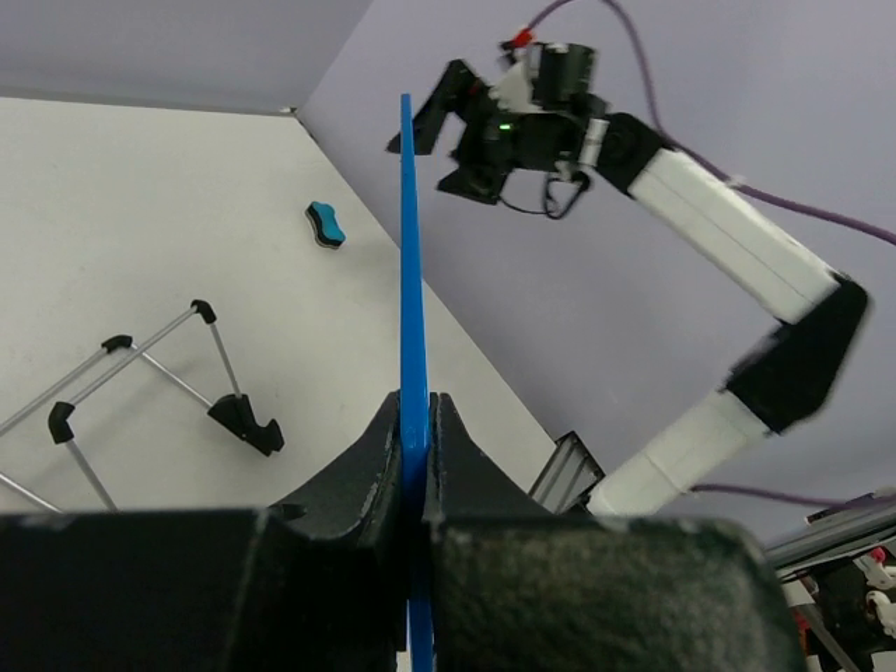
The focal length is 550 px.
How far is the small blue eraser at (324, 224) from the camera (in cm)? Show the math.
Physical size ≈ 7.4 cm
Edge pixels: (315, 202), (335, 248)
Size in the image = √((335 - 315)² + (248 - 202)²) = 50 px
Depth = focal length × physical size / size in the image = 550 × 7.4 / 50 = 81.4 cm
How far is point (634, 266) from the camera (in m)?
0.80
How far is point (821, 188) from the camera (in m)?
0.67
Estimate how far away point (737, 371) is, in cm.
47.1
